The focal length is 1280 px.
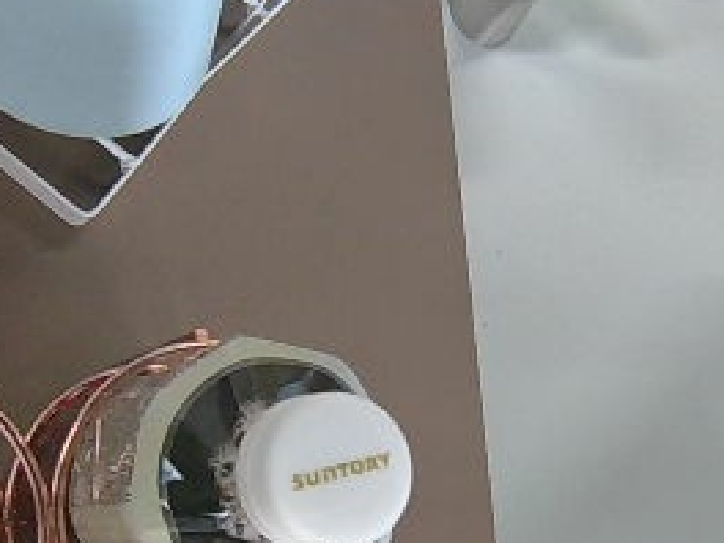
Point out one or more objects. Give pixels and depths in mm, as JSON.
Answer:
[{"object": "tea bottle", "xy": [130, 514], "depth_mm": 278}]

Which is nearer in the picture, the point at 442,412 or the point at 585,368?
the point at 442,412

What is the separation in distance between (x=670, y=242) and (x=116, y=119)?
408 millimetres

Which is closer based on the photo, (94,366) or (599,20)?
(94,366)

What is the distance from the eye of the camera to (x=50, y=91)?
0.35 metres

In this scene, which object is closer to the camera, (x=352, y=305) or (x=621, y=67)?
(x=352, y=305)

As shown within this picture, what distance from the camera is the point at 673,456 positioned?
0.67m

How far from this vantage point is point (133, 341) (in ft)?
1.46

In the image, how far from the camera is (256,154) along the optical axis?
47.9 cm

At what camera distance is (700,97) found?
2.369 feet

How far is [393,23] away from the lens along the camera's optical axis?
0.52 metres

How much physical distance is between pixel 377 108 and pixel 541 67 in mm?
193

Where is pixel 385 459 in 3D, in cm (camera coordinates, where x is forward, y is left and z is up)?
(24.6, -0.5, -3.6)

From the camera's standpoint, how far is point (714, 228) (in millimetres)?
709

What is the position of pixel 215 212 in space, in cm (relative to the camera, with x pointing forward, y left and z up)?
(46.8, 5.2, 2.1)

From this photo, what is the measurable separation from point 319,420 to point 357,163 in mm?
265

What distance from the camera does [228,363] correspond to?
0.27 meters
